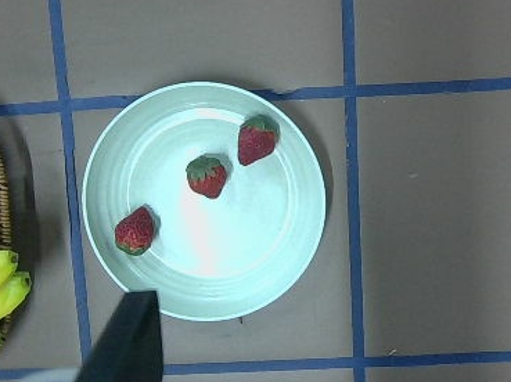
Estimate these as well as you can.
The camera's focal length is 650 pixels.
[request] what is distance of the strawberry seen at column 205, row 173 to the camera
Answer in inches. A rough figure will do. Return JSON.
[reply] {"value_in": 20}
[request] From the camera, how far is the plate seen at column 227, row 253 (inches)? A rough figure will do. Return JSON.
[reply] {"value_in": 22}
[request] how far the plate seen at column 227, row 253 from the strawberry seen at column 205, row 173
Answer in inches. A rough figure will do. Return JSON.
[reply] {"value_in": 3}
